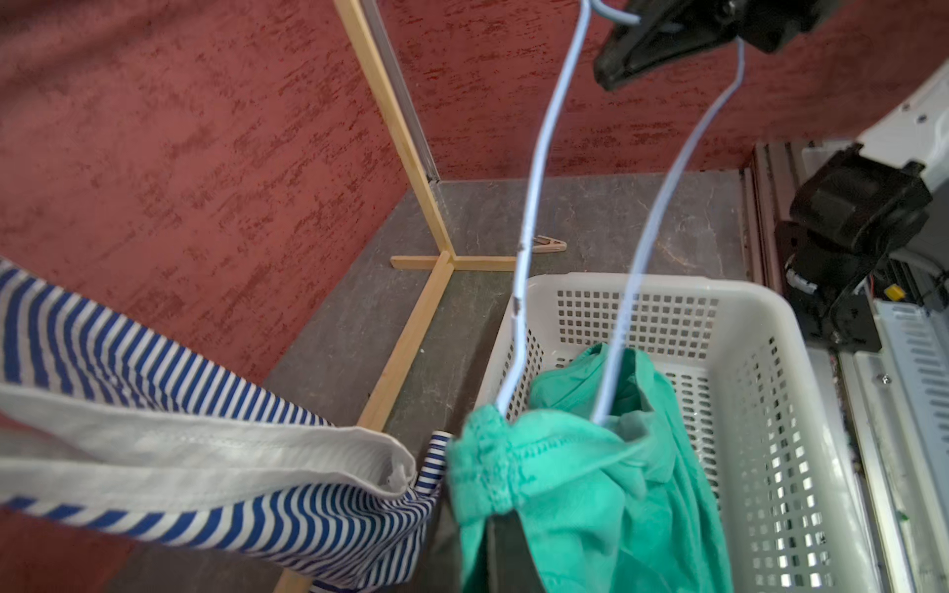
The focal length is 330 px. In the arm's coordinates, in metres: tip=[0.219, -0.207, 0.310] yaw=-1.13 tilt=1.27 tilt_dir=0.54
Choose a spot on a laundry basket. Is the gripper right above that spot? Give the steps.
Laundry basket: at (716, 332)
Spot straight below the gripper: (471, 482)
Offset right in the picture ~ 0.200 m
Offset up in the picture ~ 0.192 m
Picture right, in the arm's axes = (cos(yaw), sin(yaw)) = (cos(-1.13), sin(-1.13)) = (0.427, -0.904)
Picture up, in the arm's axes = (-sin(yaw), cos(yaw)) = (0.904, 0.427)
Move = offset right * picture right + offset up * picture up = 0.200 * (0.427, -0.904) + 0.192 * (0.904, 0.427) = (0.259, -0.099) m
New position = tip + move = (0.219, -0.207) + (0.259, -0.099) = (0.478, -0.306) m
Distance to move = sqrt(0.259**2 + (-0.099)**2) = 0.277 m
Lined up (within 0.02 m)? 0.277 >= 0.02, so no
